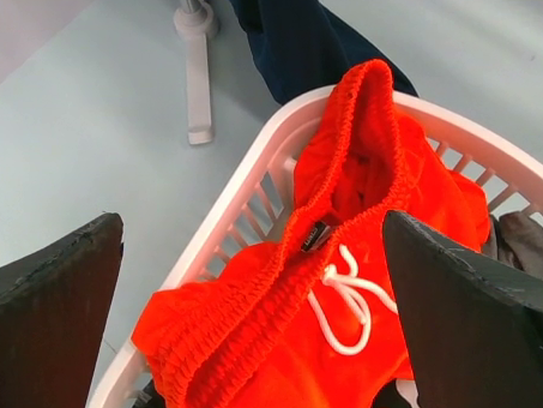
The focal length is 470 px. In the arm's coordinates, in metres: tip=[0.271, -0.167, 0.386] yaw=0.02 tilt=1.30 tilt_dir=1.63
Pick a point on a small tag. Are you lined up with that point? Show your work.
Small tag: pixel (315, 235)
Where the gripper would land if lowered straight down: (288, 299)
Offset right in the picture ≈ 0.021 m
Offset up in the picture ≈ 0.056 m
Picture right, in the arm's axes = (cos(yaw), sin(yaw)) = (cos(0.02), sin(0.02)) = (1.000, 0.020)
Picture up, in the arm's axes = (-sin(yaw), cos(yaw)) = (-0.020, 1.000)
Move = offset right * picture right + offset up * picture up = 0.021 * (1.000, 0.020) + 0.056 * (-0.020, 1.000) = (0.020, 0.056) m
New position = tip + move = (0.271, -0.167) + (0.020, 0.056) = (0.291, -0.111) m
Length of the move = sqrt(0.020^2 + 0.056^2) = 0.059 m
Lined up (within 0.02 m)? 0.059 >= 0.02, so no
